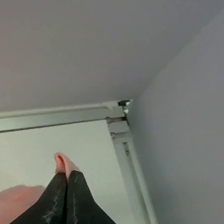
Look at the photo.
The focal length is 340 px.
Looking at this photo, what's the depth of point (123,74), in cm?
52.1
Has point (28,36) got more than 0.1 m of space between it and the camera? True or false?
true
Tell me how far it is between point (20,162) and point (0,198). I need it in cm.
6.1
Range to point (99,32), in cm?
39.5
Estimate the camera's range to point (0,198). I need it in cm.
46.3
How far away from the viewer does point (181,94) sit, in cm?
50.9
